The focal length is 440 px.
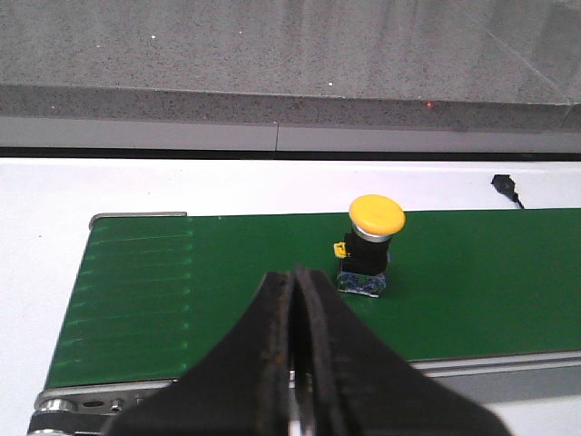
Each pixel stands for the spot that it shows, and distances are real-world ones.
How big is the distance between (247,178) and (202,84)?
0.405 feet

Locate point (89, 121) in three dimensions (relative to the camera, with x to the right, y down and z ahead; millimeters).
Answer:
(-238, -90, 529)

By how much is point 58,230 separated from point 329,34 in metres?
0.482

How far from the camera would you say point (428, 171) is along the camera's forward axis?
23.53 inches

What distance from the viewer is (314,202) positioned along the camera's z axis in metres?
0.528

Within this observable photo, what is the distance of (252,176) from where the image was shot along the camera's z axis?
0.555 m

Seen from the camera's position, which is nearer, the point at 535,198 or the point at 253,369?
the point at 253,369

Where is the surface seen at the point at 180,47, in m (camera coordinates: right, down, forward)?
(-0.150, -0.202, 0.602)

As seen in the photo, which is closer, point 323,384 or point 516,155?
point 323,384

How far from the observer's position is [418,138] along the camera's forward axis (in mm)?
603

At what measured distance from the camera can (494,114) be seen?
0.575 meters

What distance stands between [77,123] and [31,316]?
24.3 cm

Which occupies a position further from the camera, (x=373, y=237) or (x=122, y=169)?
(x=122, y=169)

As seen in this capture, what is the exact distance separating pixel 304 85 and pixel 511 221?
28.0 cm

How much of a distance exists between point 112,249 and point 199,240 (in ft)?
0.222

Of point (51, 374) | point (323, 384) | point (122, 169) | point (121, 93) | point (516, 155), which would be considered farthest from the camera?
point (516, 155)

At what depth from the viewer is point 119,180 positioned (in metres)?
0.526

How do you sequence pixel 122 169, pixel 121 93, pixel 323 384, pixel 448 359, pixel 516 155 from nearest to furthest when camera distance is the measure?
1. pixel 323 384
2. pixel 448 359
3. pixel 121 93
4. pixel 122 169
5. pixel 516 155

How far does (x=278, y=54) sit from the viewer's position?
0.620 m

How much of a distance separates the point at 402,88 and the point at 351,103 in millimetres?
77

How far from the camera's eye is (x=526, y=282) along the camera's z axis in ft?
1.203

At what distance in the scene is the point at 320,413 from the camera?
6.9cm

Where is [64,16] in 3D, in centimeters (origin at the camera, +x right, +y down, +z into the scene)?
(-32.6, -26.1, 64.7)
